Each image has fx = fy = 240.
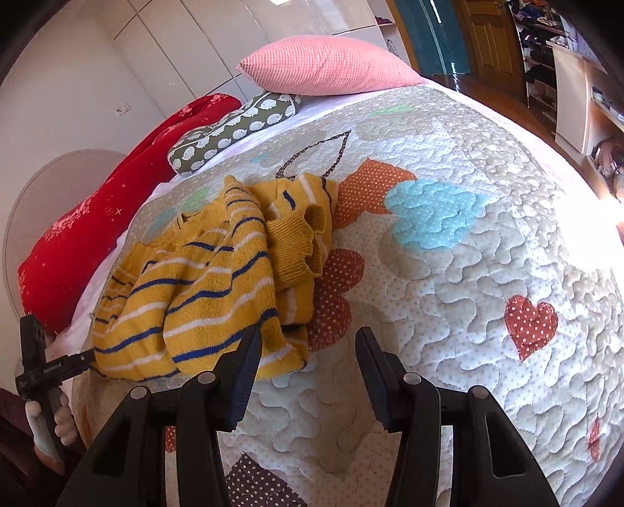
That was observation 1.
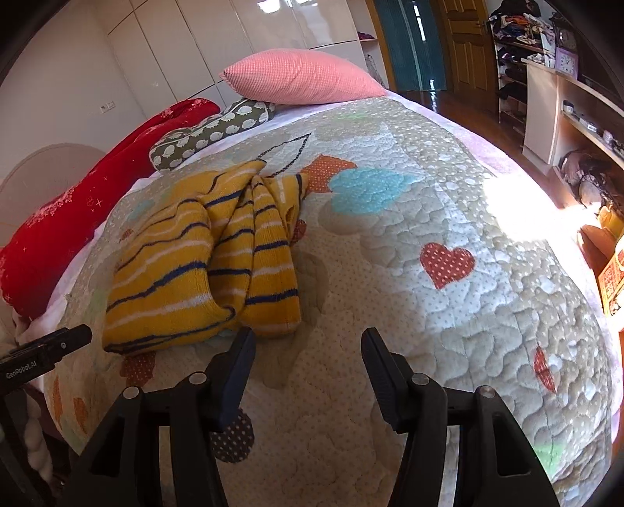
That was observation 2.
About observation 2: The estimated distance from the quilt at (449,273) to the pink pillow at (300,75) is twenty-two inches.
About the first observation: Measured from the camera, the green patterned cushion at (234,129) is twenty-two inches away.
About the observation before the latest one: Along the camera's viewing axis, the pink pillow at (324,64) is fourteen inches out.
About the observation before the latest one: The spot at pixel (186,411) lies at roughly two inches from the camera.
